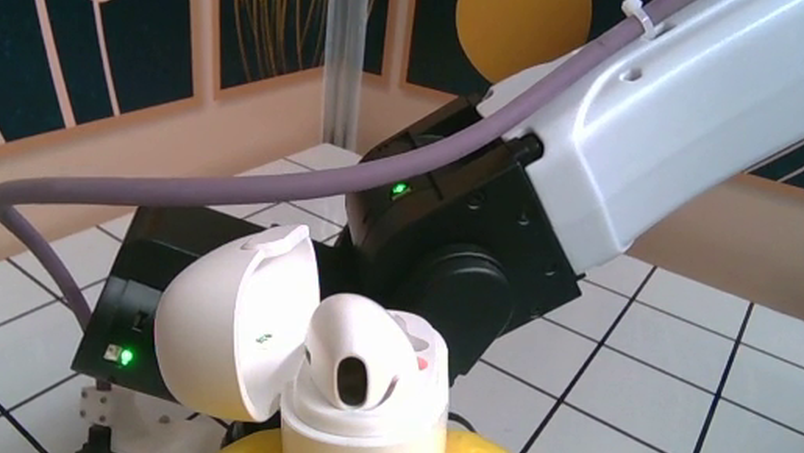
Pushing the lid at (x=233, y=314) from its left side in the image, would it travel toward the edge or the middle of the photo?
the middle
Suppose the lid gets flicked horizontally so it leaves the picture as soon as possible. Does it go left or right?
left
